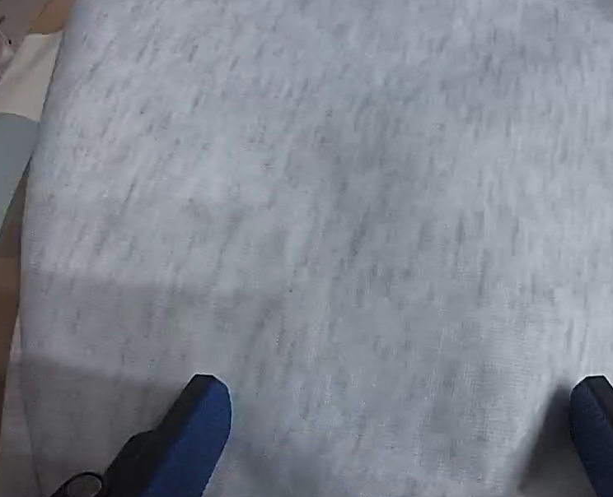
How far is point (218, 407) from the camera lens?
100 mm

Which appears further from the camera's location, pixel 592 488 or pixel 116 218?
pixel 116 218

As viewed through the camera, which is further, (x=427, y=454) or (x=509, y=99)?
(x=509, y=99)

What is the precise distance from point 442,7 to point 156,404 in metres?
0.141

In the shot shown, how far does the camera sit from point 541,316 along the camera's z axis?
10.7 cm

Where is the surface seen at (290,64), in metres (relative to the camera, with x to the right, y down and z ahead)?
(-0.006, -0.054, 0.142)

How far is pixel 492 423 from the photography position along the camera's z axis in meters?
0.097

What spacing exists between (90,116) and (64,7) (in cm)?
12.4

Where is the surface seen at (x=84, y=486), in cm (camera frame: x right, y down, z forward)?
(-3.9, 4.0, 7.3)

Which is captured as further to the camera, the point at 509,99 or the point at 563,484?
the point at 509,99

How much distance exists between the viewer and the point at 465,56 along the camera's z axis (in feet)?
0.452

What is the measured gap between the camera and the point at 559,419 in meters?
0.096

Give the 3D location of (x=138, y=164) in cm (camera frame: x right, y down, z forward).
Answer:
(-4.6, -2.2, 12.9)

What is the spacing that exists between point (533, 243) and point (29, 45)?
22.3 cm

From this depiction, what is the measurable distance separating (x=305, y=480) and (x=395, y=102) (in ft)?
0.324

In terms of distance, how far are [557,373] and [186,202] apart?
3.88 inches

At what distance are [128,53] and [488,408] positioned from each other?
0.458 feet

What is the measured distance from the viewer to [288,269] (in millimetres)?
118

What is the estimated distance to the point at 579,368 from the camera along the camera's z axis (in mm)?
101

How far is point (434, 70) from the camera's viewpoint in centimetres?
13.7

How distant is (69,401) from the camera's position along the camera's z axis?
10.6 cm
